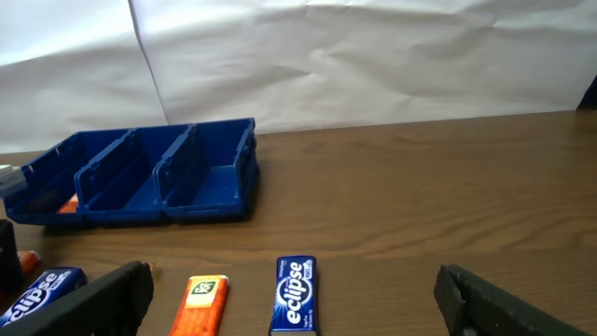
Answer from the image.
1. Compute the depth of the tray located at (140, 177) in camera coordinates.
a) 1050 mm b) 483 mm c) 222 mm d) 2284 mm
b
2. Report the depth value at the blue box located at (294, 294).
a) 131 mm b) 264 mm
b
3. Please compare the spot at pixel (284, 77) and the orange box located at (201, 301) and say which is nearer to the camera.
a) the orange box located at (201, 301) b) the spot at pixel (284, 77)
a
4. Depth ordering question: the spot at pixel (466, 98) in front of the spot at pixel (60, 219) relative to the camera?
a) No b) Yes
a
5. Depth of the spot at pixel (57, 268) from the viewer?
a) 153 mm b) 315 mm
b
6. What distance is the spot at pixel (354, 41) from the camera at?
a) 240 mm b) 357 mm c) 530 mm d) 162 mm
c
